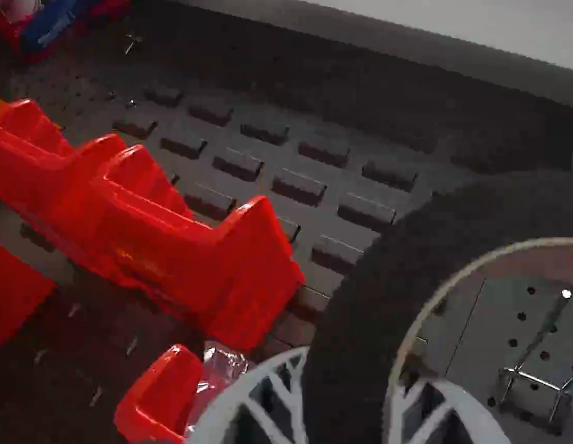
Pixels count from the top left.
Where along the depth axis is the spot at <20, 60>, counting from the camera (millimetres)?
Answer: Approximately 696 mm
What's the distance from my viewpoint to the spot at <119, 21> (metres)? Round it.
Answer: Approximately 0.70 m
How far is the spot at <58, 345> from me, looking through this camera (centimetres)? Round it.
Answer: Approximately 44 cm
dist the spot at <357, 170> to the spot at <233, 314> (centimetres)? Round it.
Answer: Approximately 21 cm
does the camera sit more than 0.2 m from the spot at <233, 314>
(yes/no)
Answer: Yes
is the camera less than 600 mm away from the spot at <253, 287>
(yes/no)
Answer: Yes
